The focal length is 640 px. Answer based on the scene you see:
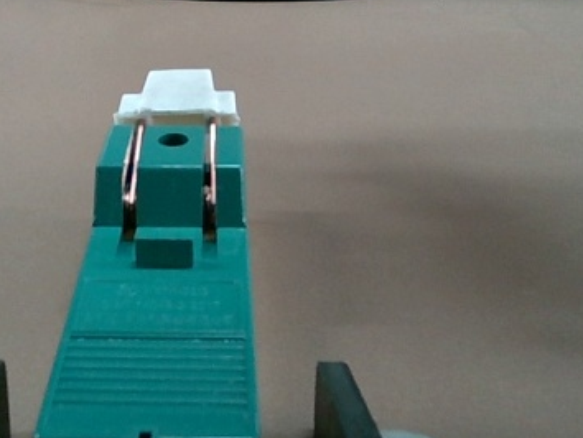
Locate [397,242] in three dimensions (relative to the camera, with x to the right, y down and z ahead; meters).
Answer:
(0.037, 0.008, 0.232)

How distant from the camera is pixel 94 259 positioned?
0.532ft

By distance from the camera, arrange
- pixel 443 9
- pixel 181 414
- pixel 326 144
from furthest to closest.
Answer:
pixel 443 9, pixel 326 144, pixel 181 414

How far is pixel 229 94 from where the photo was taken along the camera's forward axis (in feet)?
0.680

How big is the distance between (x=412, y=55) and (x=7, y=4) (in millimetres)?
310

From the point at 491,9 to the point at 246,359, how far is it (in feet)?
1.500

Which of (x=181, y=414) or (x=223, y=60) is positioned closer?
(x=181, y=414)

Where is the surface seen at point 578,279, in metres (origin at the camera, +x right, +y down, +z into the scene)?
(0.093, 0.019, 0.222)

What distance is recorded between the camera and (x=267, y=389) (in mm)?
170

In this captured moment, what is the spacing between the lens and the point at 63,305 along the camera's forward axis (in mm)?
190

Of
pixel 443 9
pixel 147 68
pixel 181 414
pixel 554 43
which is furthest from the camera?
pixel 443 9

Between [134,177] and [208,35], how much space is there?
0.274 m

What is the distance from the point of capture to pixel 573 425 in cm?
17.0

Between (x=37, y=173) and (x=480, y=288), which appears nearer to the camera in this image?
(x=480, y=288)

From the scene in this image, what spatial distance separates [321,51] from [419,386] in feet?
0.897

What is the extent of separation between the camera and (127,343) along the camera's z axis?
0.139 m

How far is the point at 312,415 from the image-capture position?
0.165 meters

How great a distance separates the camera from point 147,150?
177mm

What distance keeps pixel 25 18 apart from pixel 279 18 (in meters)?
0.185

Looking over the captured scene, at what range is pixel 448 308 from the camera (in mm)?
204

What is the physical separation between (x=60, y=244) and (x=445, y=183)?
155mm

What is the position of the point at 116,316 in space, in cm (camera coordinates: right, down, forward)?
(-4.1, 2.3, 14.6)

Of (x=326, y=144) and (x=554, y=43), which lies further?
(x=554, y=43)
